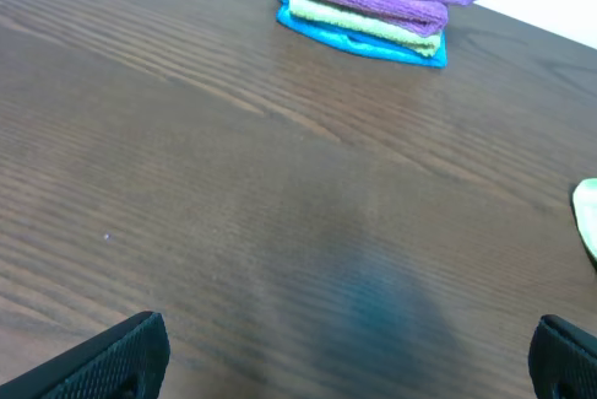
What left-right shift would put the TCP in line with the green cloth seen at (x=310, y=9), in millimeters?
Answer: left 31
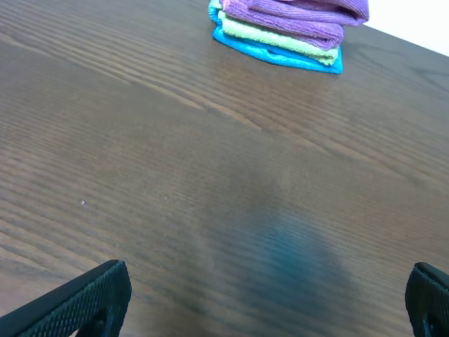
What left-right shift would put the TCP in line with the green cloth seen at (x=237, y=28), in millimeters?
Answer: left 33
